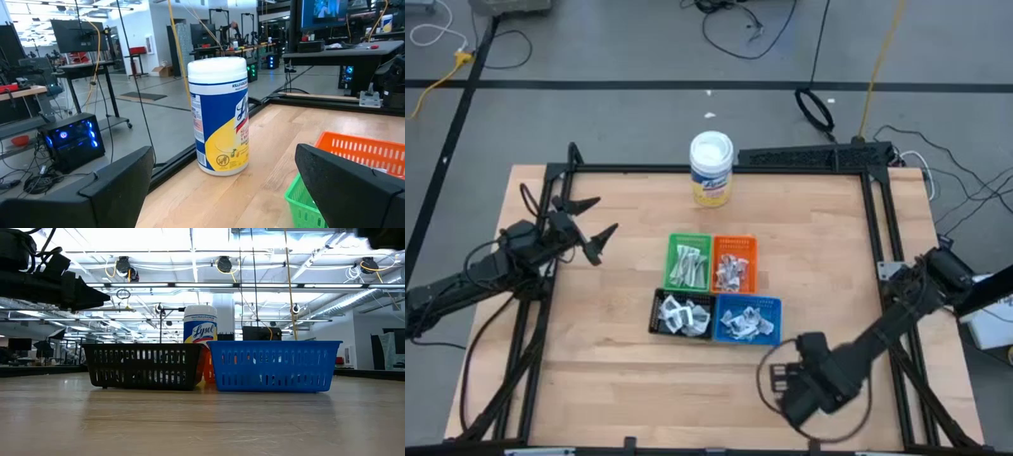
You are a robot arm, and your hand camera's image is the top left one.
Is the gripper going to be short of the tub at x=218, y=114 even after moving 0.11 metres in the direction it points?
yes
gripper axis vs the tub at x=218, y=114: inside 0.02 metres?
no
